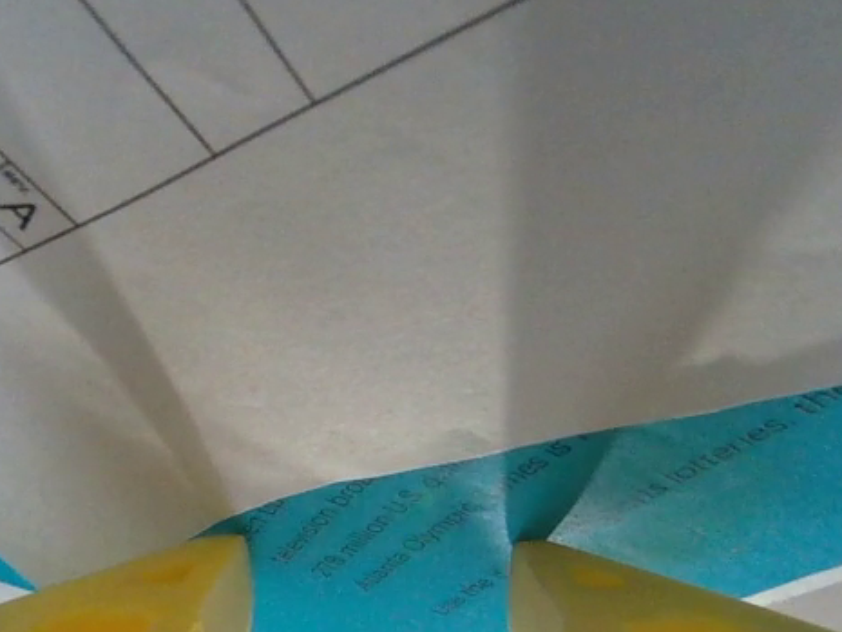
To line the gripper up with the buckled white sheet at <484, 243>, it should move 9 millimetres right and 50 millimetres up.
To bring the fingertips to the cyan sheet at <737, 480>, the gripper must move 41 millimetres right, 18 millimetres up and 3 millimetres back.
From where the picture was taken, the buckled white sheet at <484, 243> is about 62 millimetres away.
